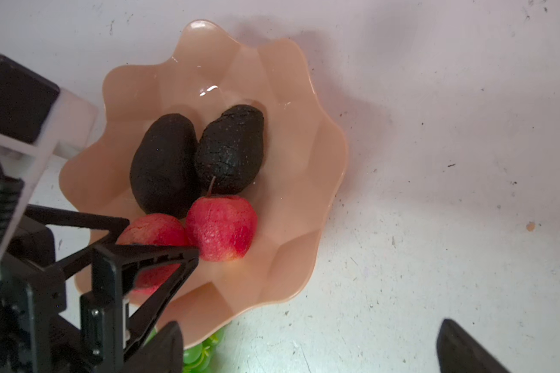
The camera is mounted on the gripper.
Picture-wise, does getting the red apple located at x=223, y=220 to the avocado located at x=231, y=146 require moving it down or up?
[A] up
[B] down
[A]
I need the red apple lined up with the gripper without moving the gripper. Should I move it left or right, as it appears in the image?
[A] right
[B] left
[A]
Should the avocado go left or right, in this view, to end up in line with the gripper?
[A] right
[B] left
[A]
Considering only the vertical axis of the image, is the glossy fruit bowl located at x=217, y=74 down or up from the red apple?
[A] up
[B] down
[A]
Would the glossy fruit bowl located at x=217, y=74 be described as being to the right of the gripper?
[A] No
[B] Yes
[A]
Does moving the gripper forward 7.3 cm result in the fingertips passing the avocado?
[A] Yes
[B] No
[B]
